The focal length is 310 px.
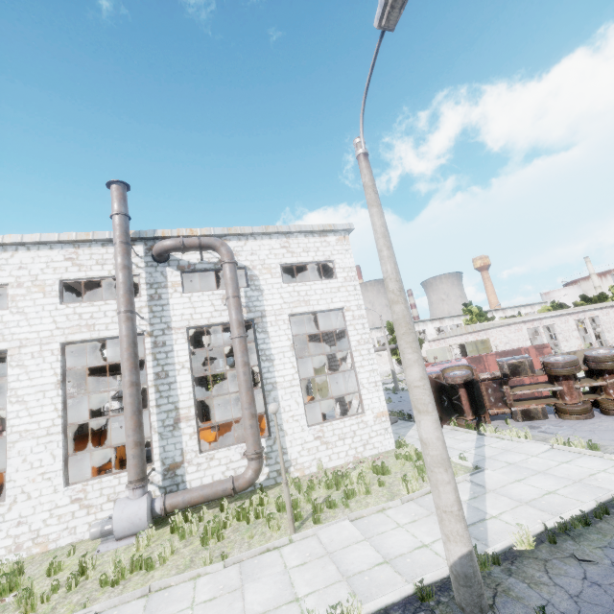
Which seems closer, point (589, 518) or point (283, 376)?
point (589, 518)

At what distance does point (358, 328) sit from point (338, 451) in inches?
224

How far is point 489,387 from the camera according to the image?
15.3m

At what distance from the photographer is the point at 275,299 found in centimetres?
1444

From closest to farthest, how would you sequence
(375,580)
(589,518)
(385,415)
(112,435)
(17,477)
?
(375,580) < (589,518) < (17,477) < (385,415) < (112,435)

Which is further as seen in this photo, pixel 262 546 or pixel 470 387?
pixel 470 387

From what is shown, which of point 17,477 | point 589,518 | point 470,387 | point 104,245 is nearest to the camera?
point 589,518

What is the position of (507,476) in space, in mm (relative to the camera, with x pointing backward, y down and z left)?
(-9438, 5205, -6179)

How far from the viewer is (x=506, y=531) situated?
682cm

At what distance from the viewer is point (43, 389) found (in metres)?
11.2

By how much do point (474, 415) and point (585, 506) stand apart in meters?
8.81

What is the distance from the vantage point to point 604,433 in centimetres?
1145

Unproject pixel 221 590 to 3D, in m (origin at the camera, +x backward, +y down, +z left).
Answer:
(-6.63, 6.12, 1.85)

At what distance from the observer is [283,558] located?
7.35 m

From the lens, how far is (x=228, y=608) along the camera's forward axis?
19.8 feet

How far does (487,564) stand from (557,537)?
5.68 ft

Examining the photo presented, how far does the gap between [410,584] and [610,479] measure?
22.2 feet

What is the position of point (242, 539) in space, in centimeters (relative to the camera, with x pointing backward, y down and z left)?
(-859, 651, 181)

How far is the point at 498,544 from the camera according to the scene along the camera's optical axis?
6.25m

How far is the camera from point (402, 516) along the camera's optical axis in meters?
8.25

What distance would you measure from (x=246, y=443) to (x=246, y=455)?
0.66 meters

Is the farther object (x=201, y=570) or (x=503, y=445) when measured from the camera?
(x=503, y=445)

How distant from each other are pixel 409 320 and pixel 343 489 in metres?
6.90
